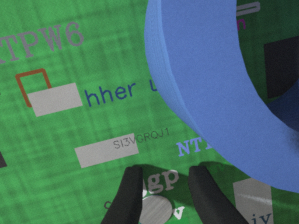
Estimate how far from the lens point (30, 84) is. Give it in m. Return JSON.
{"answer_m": 0.082}
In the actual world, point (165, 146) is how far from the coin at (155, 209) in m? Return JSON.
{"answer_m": 0.040}
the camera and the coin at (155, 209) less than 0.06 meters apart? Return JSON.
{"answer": false}
